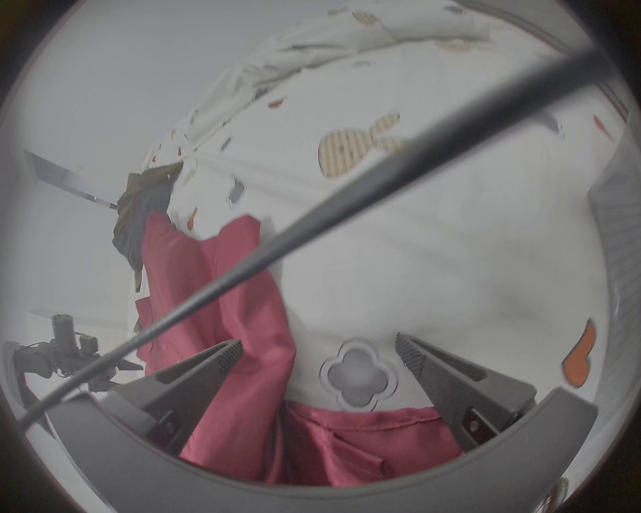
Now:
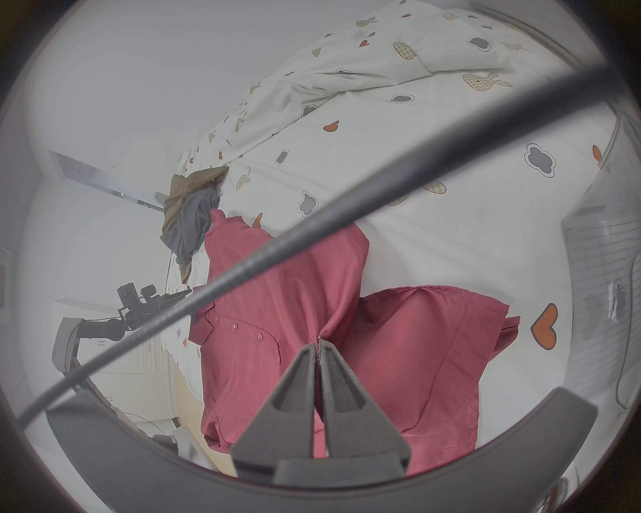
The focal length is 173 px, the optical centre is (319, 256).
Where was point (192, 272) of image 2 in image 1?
[142, 281]
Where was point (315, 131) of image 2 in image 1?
[261, 110]
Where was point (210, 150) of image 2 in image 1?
[171, 147]
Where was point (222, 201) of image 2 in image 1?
[171, 200]
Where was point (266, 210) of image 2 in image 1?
[200, 206]
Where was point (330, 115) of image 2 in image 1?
[279, 93]
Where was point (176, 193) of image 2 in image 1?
[128, 192]
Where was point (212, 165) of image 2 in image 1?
[170, 162]
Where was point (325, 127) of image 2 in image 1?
[269, 104]
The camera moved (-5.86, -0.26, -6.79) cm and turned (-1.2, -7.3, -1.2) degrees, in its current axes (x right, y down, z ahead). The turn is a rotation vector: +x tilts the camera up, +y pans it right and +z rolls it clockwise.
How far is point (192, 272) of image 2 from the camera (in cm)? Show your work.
Same point in image 1: (142, 281)
Lens distortion: too large to triangulate
Depth ≈ 56.0 cm
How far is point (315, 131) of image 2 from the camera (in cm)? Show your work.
Same point in image 1: (261, 110)
Lens distortion: too large to triangulate
Depth ≈ 32.2 cm
